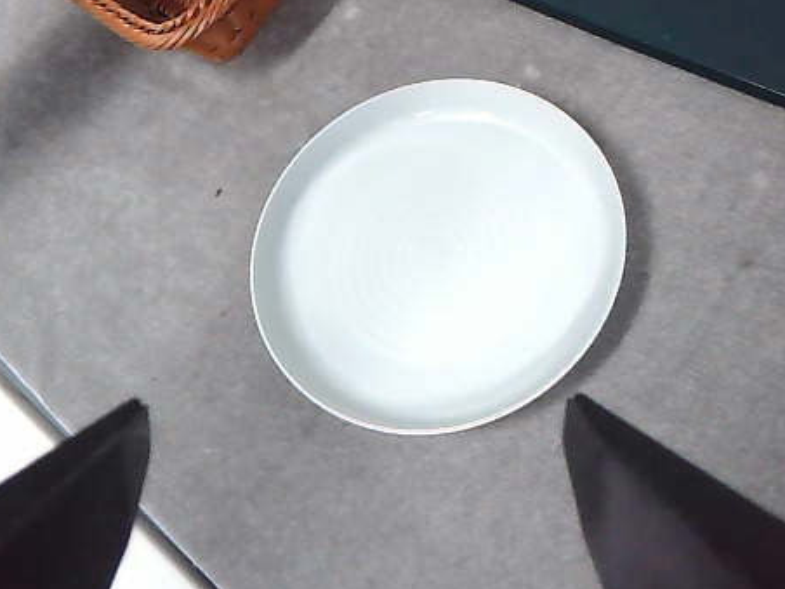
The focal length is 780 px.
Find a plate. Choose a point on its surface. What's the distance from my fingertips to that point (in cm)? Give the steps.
Where the fingertips would meet: at (362, 422), depth: about 12.3 cm
Plate: at (436, 263), depth: about 38.8 cm
Ahead = object depth - fingertip depth = 38.8 - 12.3 = 26.5 cm
Right of the fingertips: about 3.9 cm
Down from the fingertips: about -1.5 cm
Total distance = sqrt(ahead^2 + right^2 + down^2) = sqrt(26.5^2 + 3.9^2 + (-1.5)^2) = 26.8 cm
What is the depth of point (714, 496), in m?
0.089
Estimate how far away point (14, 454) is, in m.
0.430
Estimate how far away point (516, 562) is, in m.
0.324
